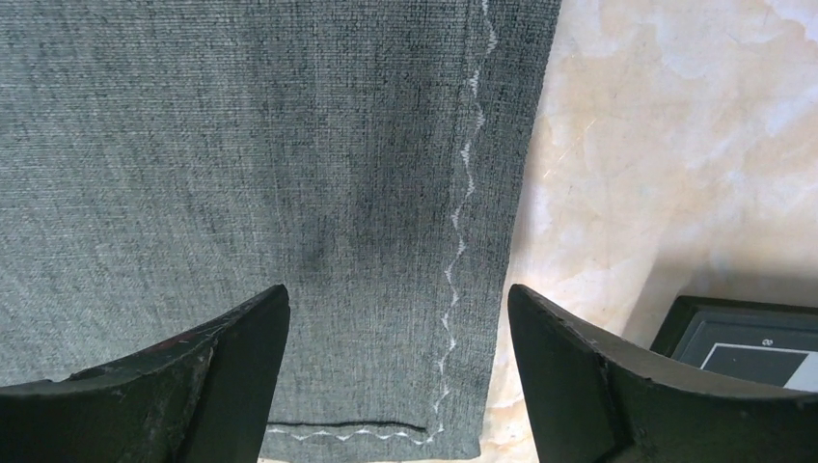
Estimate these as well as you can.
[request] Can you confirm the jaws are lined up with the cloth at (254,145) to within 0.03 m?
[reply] No
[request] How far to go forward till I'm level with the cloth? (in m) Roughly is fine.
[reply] 0.03 m
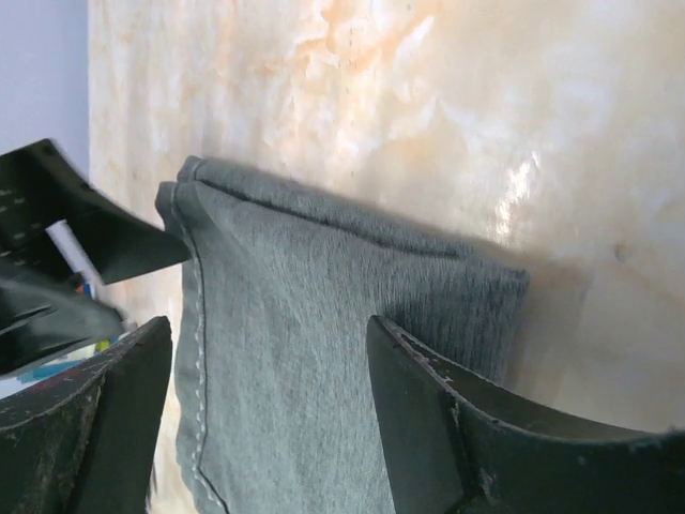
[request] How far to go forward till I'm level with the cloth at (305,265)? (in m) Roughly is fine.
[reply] 0.04 m
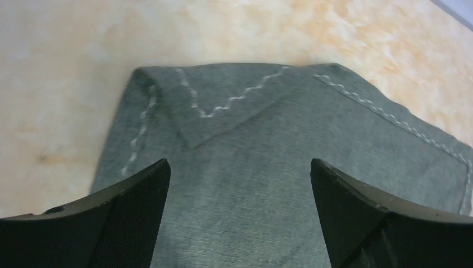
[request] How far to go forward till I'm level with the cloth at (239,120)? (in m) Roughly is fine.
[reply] 0.07 m
